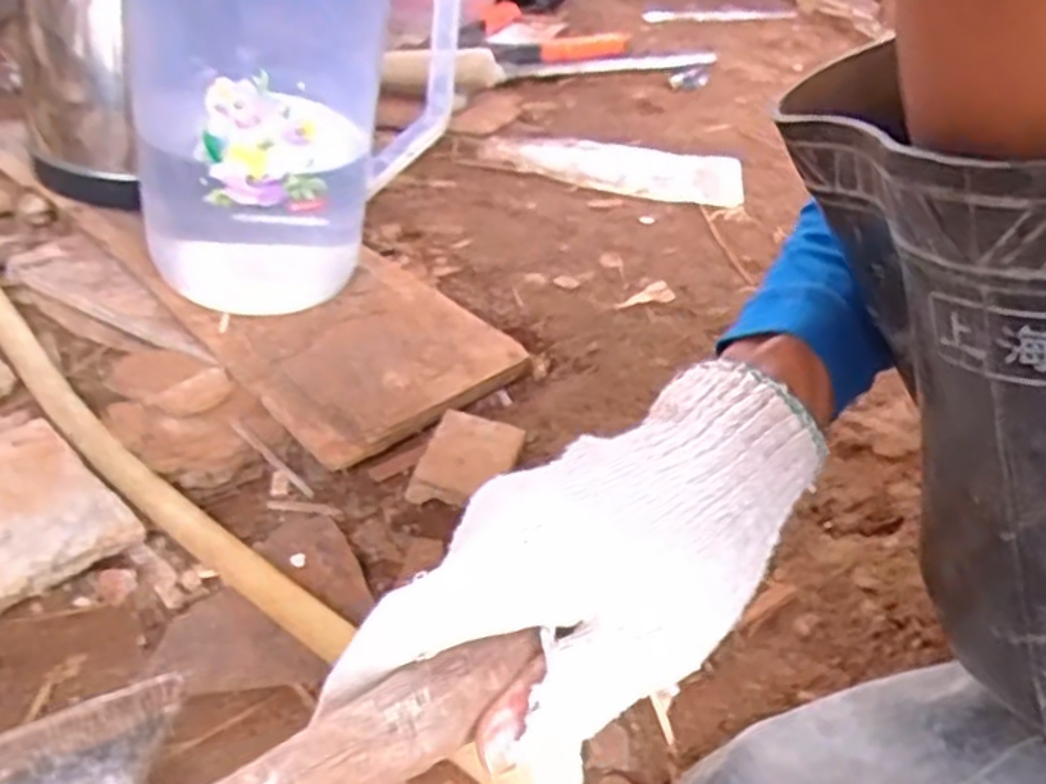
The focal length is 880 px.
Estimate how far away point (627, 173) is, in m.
0.808
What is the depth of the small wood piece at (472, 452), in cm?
51.8
